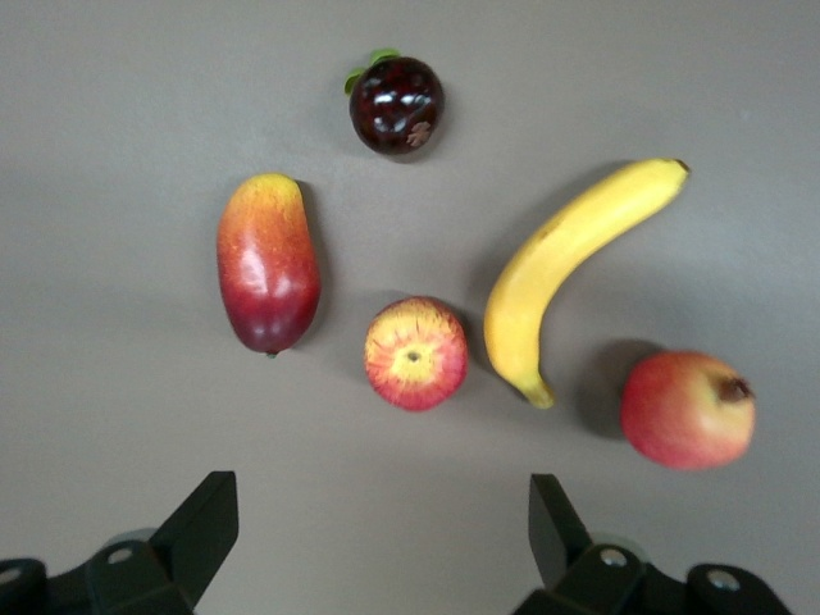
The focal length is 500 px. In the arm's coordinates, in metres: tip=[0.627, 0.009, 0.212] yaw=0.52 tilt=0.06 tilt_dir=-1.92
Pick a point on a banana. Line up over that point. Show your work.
Banana: pixel (570, 267)
Where the gripper would land: (409, 379)
Offset right in the image ≈ 0.106 m
Offset up in the image ≈ 0.068 m
Image right, in the arm's axes = (cos(yaw), sin(yaw)) = (cos(0.52), sin(0.52)) = (0.868, 0.497)
Image up, in the arm's axes = (-sin(yaw), cos(yaw)) = (-0.497, 0.868)
Move = offset right * image right + offset up * image up = 0.106 * (0.868, 0.497) + 0.068 * (-0.497, 0.868) = (0.058, 0.112) m
New position = tip + move = (0.627, 0.009) + (0.058, 0.112) = (0.685, 0.121) m
Distance to move = sqrt(0.058^2 + 0.112^2) = 0.126 m
Lined up before moving (within 0.02 m)? 0.126 >= 0.02, so no
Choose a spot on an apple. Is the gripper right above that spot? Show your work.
Apple: pixel (415, 352)
Where the gripper would land: (409, 379)
Offset right in the image ≈ 0.004 m
Offset up in the image ≈ 0.017 m
Image right, in the arm's axes = (cos(yaw), sin(yaw)) = (cos(0.52), sin(0.52)) = (0.868, 0.497)
Image up, in the arm's axes = (-sin(yaw), cos(yaw)) = (-0.497, 0.868)
Move = offset right * image right + offset up * image up = 0.004 * (0.868, 0.497) + 0.017 * (-0.497, 0.868) = (-0.005, 0.017) m
New position = tip + move = (0.627, 0.009) + (-0.005, 0.017) = (0.622, 0.026) m
Distance to move = sqrt((-0.005)^2 + 0.017^2) = 0.018 m
Lined up (within 0.02 m)? 0.018 < 0.02, so yes
